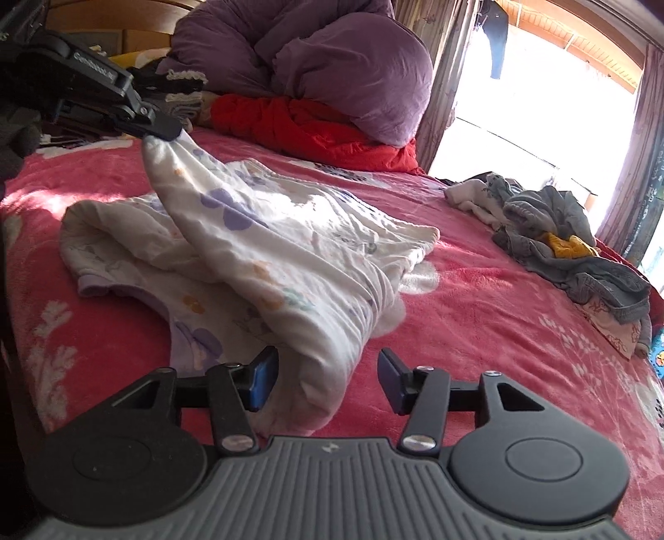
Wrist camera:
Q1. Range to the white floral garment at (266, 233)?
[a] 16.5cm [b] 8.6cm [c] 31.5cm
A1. [a] 16.5cm

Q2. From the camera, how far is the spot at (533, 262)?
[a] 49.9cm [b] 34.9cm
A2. [a] 49.9cm

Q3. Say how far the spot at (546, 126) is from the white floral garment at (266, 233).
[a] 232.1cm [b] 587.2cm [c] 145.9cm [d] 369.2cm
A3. [d] 369.2cm

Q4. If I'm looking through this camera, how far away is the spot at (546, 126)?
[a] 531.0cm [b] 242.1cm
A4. [b] 242.1cm

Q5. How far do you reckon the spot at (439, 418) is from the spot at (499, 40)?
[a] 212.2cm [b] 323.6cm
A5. [b] 323.6cm

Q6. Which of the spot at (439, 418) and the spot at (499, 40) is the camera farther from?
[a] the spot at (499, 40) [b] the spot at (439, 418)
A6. [a] the spot at (499, 40)

